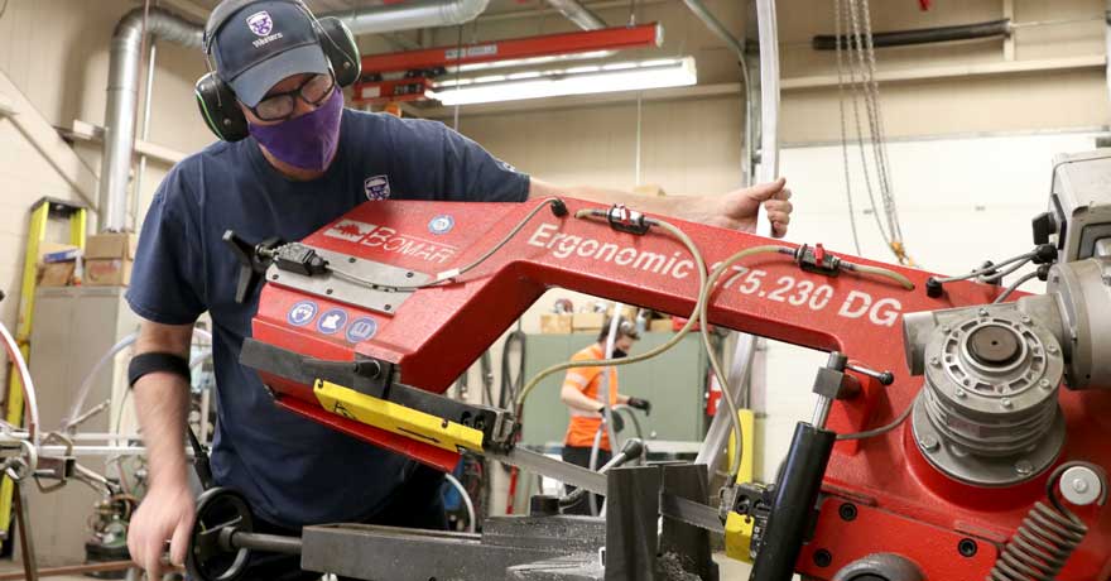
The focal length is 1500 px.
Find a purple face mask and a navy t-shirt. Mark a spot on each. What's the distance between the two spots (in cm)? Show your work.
Purple face mask: at (304, 135), depth ~ 257.8 cm
Navy t-shirt: at (291, 212), depth ~ 261.8 cm
Difference across the image ~ 13.4 cm
Depth difference = 261.8 - 257.8 = 4.0 cm
Straight-line distance = sqrt(difference across the image**2 + depth difference**2) = sqrt(13.4**2 + 4.0**2) = 14.0 cm
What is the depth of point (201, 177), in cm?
262.4
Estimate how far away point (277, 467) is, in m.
2.611
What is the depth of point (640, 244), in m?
2.446
